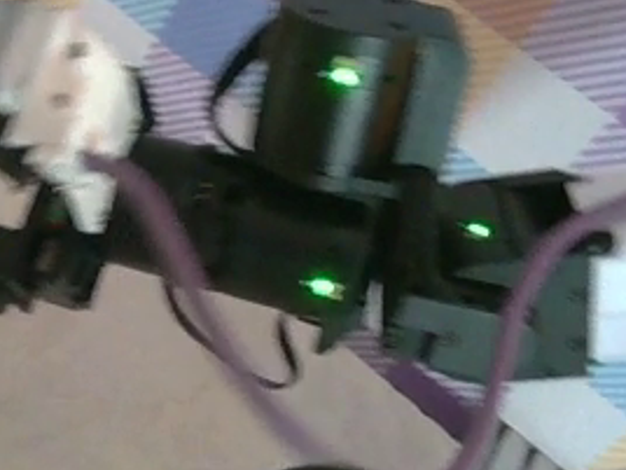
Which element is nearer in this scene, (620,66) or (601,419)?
(620,66)

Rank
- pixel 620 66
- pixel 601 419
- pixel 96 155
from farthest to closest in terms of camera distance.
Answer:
pixel 601 419
pixel 620 66
pixel 96 155

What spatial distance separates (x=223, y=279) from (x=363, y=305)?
5.6cm

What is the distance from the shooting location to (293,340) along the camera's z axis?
728mm

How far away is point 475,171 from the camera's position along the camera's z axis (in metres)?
0.769

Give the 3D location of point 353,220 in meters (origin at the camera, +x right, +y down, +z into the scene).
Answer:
(0.014, -0.005, 0.352)

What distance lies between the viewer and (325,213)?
352 mm

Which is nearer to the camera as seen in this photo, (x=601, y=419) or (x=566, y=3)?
(x=566, y=3)

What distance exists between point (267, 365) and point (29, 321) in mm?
191

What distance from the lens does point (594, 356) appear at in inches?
14.45

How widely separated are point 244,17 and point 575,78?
0.272 metres

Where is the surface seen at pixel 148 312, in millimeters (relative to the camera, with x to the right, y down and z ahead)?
(-120, 56, 656)

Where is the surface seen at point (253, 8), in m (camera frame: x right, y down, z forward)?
(-0.053, -0.192, 0.798)

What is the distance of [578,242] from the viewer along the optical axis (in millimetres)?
355

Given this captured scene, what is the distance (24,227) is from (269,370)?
37.0 centimetres

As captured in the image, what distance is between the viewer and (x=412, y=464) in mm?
696

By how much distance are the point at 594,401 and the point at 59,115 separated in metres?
0.601

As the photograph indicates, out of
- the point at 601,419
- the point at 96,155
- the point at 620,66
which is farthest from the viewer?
the point at 601,419

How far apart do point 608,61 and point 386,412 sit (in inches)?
11.96

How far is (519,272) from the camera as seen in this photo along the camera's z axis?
34.8 cm

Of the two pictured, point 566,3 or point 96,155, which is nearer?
point 96,155

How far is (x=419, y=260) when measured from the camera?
13.75 inches

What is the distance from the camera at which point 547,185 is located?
0.385 meters
